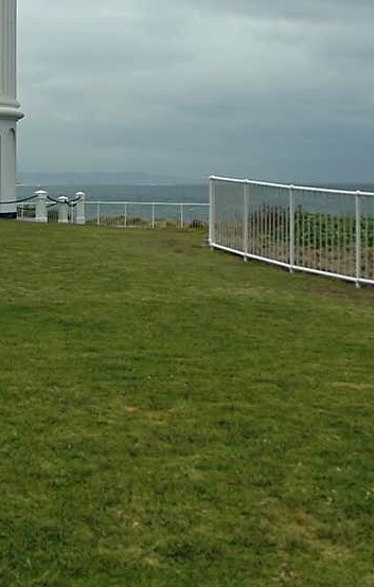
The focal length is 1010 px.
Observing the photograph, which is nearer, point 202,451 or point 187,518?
point 187,518

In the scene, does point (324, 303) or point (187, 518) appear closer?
point (187, 518)

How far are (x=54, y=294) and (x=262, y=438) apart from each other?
5.50m

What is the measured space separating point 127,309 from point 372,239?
4583mm

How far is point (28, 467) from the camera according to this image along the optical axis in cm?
534

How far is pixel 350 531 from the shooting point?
4755mm

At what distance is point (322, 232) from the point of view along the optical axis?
1430cm

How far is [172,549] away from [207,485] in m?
0.78

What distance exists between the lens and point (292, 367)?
26.0 ft

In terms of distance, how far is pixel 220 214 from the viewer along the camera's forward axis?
57.8ft

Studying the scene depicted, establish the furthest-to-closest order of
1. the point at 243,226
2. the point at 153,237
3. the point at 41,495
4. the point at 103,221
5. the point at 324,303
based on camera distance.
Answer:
the point at 103,221
the point at 153,237
the point at 243,226
the point at 324,303
the point at 41,495

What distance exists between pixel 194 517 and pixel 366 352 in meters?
4.15

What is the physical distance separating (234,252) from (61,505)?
12.3m

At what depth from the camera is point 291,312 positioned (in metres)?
10.9

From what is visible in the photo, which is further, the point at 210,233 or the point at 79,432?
the point at 210,233

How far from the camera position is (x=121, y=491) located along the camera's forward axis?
509 centimetres

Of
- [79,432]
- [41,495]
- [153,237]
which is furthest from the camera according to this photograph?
[153,237]

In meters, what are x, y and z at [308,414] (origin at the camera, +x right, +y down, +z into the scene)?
(0.77, 0.76, 6.53)

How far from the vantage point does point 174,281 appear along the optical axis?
12.8 metres

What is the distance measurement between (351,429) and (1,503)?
7.68ft

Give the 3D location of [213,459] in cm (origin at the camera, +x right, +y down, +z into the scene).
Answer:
(14, 90, 562)

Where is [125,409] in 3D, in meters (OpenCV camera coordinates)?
(-0.39, 0.73, 6.50)

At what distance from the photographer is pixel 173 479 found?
17.3 feet
